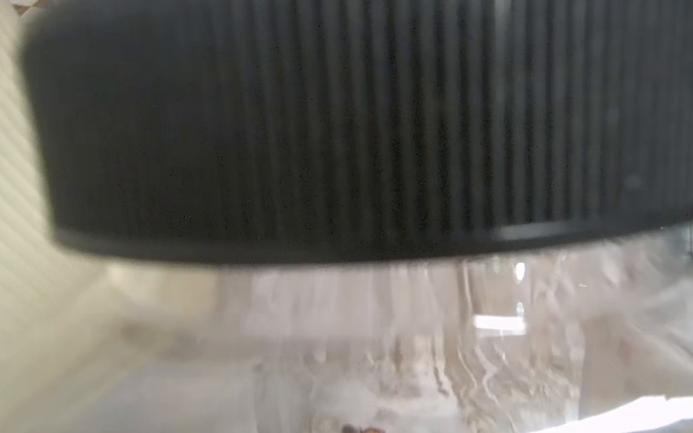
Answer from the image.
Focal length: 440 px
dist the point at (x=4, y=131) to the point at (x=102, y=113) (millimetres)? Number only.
136
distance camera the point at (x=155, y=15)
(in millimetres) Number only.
35
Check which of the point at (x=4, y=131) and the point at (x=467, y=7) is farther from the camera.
point at (x=4, y=131)
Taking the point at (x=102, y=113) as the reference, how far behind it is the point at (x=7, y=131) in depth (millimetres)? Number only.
112
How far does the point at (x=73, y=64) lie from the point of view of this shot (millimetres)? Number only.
38
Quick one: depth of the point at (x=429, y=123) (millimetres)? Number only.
32
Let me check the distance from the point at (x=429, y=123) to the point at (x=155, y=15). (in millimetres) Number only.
20
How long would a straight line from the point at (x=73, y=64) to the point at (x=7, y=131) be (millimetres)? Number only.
135
